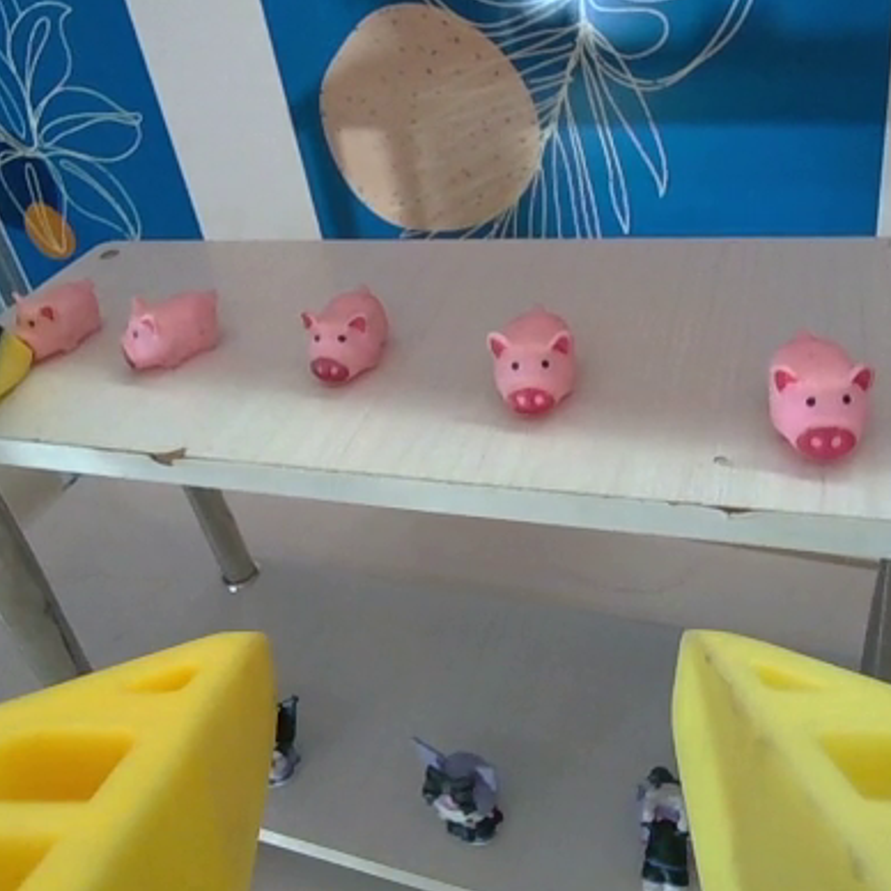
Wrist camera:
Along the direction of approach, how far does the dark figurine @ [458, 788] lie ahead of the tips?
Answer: 24.9cm
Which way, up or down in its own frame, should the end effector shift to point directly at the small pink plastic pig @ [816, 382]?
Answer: Down
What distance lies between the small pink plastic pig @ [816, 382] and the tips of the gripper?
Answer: 23.3cm
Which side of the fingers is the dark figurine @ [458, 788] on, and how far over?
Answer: Left: 0.6cm
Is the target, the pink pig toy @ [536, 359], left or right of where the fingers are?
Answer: Right
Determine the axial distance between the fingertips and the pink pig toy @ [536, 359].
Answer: 23.3cm
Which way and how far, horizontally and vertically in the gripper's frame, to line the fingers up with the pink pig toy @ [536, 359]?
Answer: Right: 2.4cm and down: 8.2cm
